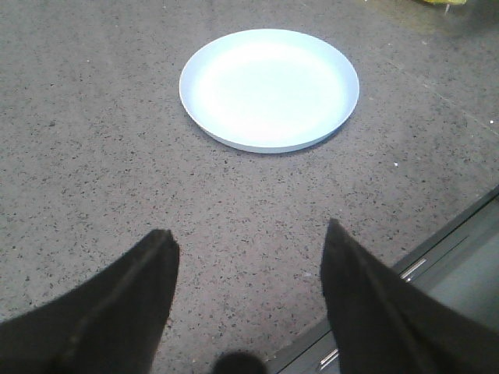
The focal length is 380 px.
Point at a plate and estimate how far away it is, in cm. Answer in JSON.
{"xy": [266, 89], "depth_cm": 40.7}
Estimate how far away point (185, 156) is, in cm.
35.8
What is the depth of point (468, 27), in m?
0.470
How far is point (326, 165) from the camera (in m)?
0.347
